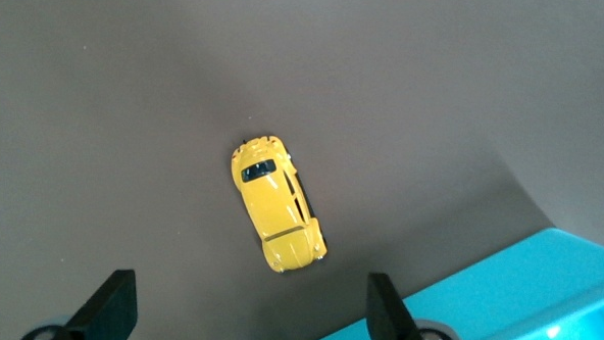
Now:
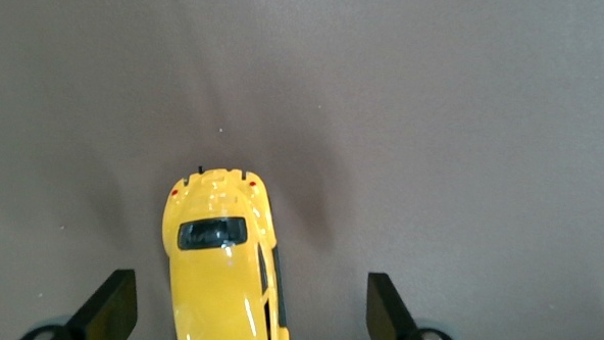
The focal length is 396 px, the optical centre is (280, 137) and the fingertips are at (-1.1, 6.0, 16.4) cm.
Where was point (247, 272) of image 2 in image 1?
[281, 186]
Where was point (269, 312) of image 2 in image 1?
[299, 204]
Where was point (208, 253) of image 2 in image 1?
[259, 180]
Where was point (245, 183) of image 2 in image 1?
[269, 142]
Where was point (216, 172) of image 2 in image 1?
[253, 140]
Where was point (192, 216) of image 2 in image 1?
[246, 165]
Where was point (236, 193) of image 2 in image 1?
[265, 148]
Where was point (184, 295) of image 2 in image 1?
[252, 204]
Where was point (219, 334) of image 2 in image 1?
[275, 220]
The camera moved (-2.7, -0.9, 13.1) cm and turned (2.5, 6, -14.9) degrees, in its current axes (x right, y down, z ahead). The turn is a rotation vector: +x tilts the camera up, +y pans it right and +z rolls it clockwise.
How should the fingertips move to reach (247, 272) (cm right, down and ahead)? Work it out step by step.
Same point in image 1: (281, 186)
Lens distortion: small
With the camera's turn undone = (281, 186) rotated by (-2.5, -6, 14.9) degrees = (225, 197)
Shift in y = 197 − 272 = -75 px
Pixels from centre = 197 − 137 = 60 px
Depth = (focal length × move down − pixels from centre × move ahead) ÷ shift = (396 × (-0.9) − 60 × 13.1) ÷ (-75) = (-356.4 − 786) ÷ (-75) = -1142.4 ÷ (-75) = 15.2 cm
Right of the camera = (x − centre x) × depth ÷ focal length = (247 − 280) × 15.2 ÷ 396 = -1.3 cm
Down from the camera = (y − centre y) × depth ÷ focal length = (272 − 137) × 15.2 ÷ 396 = 5.2 cm
Offset = (right, down, depth) − fingertips = (-1.3, 5.2, 15.2) − (-1.1, 6.0, 16.4) = (-0.2, -0.8, -1.2) cm
Between the fingers? yes
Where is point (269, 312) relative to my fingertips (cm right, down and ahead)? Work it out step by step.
Same point in image 1: (299, 204)
Lens distortion: small
With the camera's turn undone = (299, 204) rotated by (-2.5, -6, 14.9) degrees = (238, 219)
Shift in y = 219 − 312 = -93 px
Pixels from centre = 219 − 137 = 82 px
Depth = (focal length × move down − pixels from centre × move ahead) ÷ shift = (396 × (-0.9) − 82 × 13.1) ÷ (-93) = (-356.4 − 1074.2) ÷ (-93) = -1430.6 ÷ (-93) = 15.4 cm
Right of the camera = (x − centre x) × depth ÷ focal length = (269 − 280) × 15.4 ÷ 396 = -0.4 cm
Down from the camera = (y − centre y) × depth ÷ focal length = (312 − 137) × 15.4 ÷ 396 = 6.8 cm
Offset = (right, down, depth) − fingertips = (-0.4, 6.8, 15.4) − (-1.1, 6.0, 16.4) = (0.7, 0.8, -1.0) cm
Between the fingers? yes
